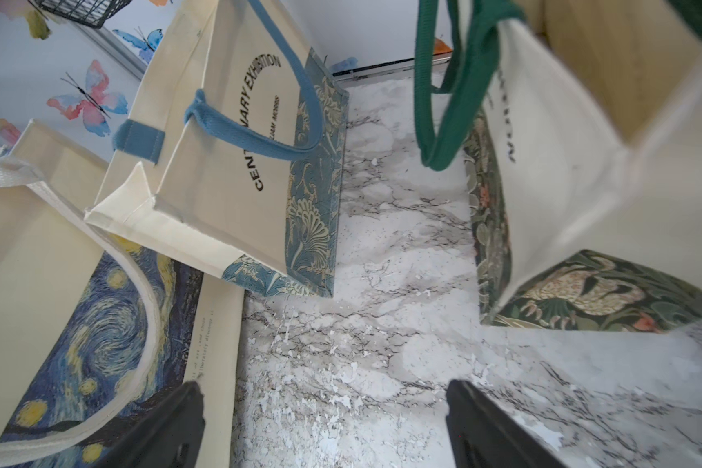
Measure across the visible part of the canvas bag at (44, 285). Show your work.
Real size ~ 27.1 cm
Edge pixels: (44, 126), (44, 456)
Size in the image = 456 - 126 = 330 px
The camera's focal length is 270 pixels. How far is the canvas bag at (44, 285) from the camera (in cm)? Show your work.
Distance = focal length * real size / size in the image = 270 * 27.1 / 330 = 22.2 cm
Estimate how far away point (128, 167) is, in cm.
24.9
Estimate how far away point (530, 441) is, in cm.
6.8
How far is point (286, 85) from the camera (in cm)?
36.3
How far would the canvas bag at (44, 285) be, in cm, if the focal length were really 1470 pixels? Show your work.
Distance = focal length * real size / size in the image = 1470 * 27.1 / 330 = 120.7 cm
